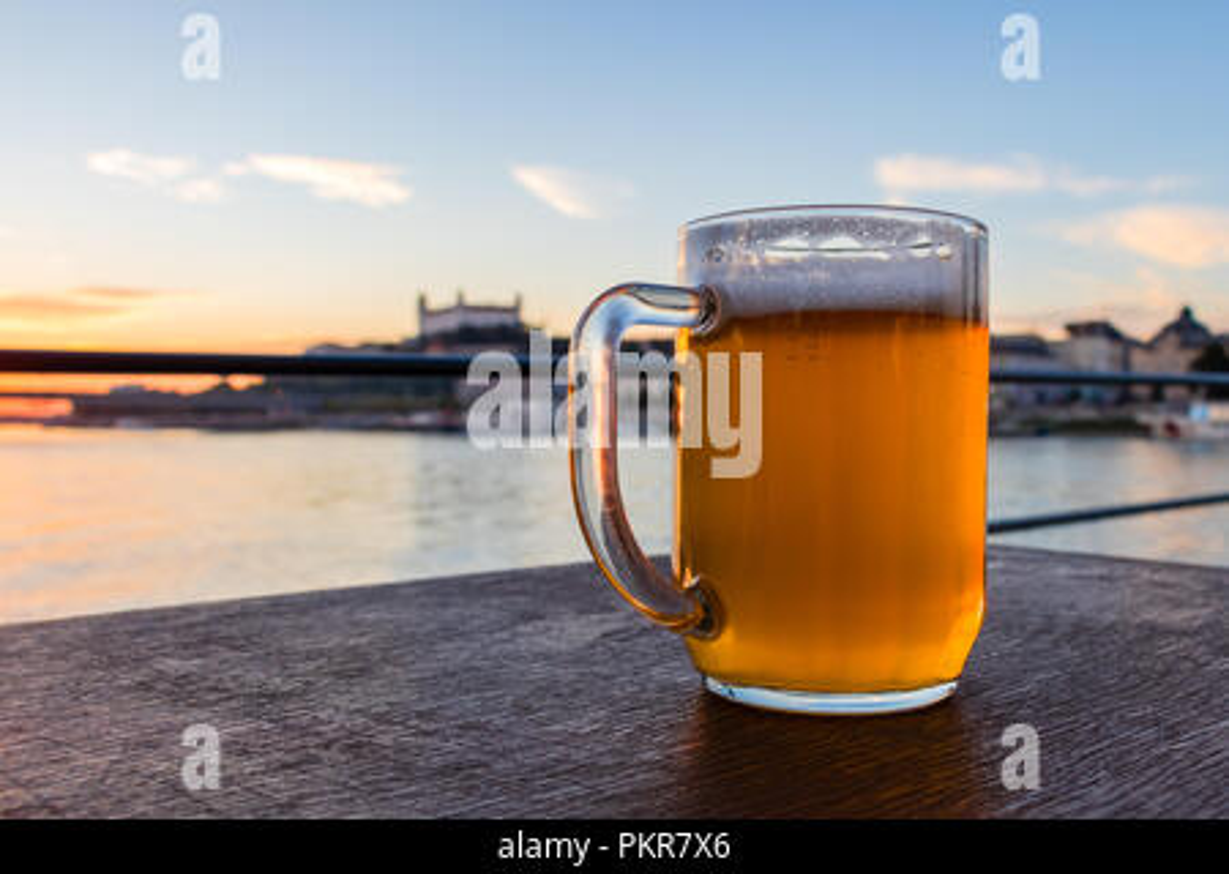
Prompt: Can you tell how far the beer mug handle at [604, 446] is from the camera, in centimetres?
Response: about 47.1 cm

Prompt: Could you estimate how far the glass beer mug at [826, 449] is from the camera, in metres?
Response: about 0.491 m

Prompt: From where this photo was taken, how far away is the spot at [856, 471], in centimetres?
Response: about 49.0 cm

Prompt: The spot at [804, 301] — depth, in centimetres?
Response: about 49.8 cm

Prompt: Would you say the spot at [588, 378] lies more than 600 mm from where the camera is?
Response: no

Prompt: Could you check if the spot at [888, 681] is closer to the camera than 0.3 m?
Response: no

